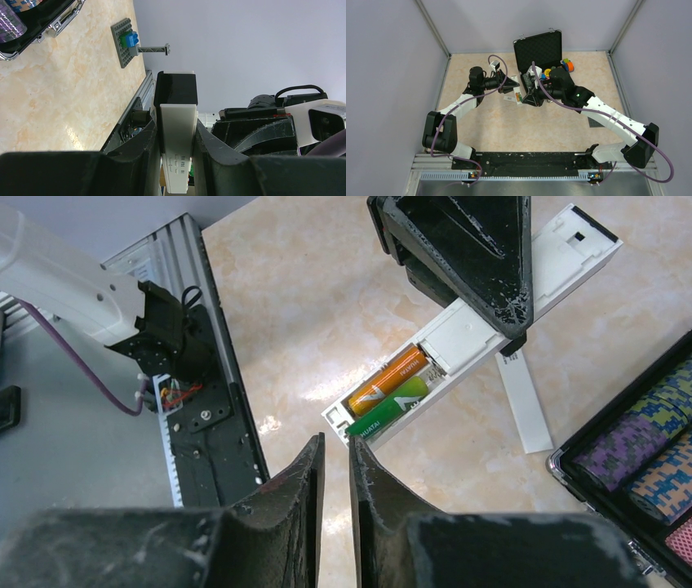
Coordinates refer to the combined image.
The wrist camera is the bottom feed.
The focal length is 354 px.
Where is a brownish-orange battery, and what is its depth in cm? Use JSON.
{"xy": [387, 382], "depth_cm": 16.7}
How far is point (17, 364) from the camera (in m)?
0.645
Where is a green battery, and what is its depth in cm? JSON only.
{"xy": [391, 408], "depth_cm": 16.5}
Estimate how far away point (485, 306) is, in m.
0.152
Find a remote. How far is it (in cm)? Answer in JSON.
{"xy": [564, 254], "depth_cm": 15.2}
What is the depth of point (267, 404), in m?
0.473
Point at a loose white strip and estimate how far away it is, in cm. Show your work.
Position in the image: (522, 401)
Edges: (510, 406), (538, 398)
Span in pixels = sqrt((538 - 510)^2 + (406 - 398)^2) = 29 px
Physical span ≈ 3.0 cm
Distance from the camera = focal length * physical span / span in pixels = 354 * 3.0 / 29 = 36.6 cm
